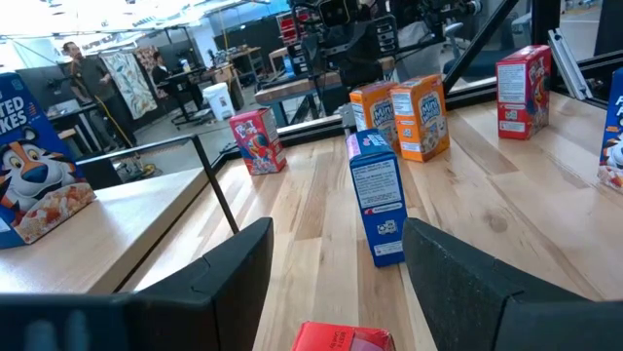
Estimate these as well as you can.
For the red cereal box at pixel <321, 336> to get to the orange cereal box at pixel <419, 100>, it must be dragged across the image to the right.
the depth move for the red cereal box at pixel <321, 336> to reach the orange cereal box at pixel <419, 100>, relative to the camera, is farther
the on-screen vertical direction for getting the blue box at pixel <375, 172> to the red cereal box at pixel <321, 336> is down
the depth move for the blue box at pixel <375, 172> to reach the orange cereal box at pixel <419, 100>, relative to the camera, is farther
The red cereal box at pixel <321, 336> is the target; the vertical direction the orange cereal box at pixel <419, 100> needs to travel in the image is down.
